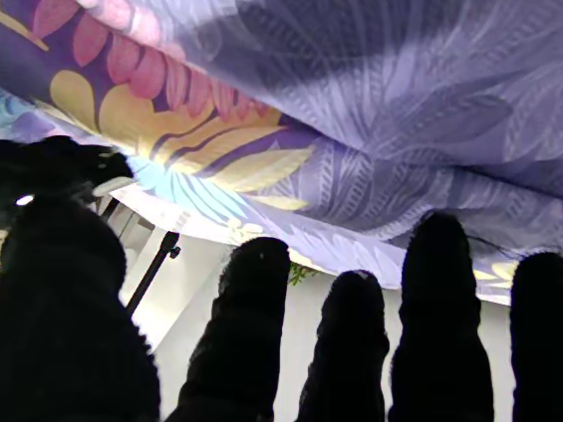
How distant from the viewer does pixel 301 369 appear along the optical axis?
2.187 ft

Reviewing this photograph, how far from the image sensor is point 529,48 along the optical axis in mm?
103

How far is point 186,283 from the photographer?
104.2 cm

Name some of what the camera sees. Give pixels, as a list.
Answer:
- pillowcase (390, 68)

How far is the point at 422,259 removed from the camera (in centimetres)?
13.1

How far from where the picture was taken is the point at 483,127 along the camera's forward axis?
0.391 feet
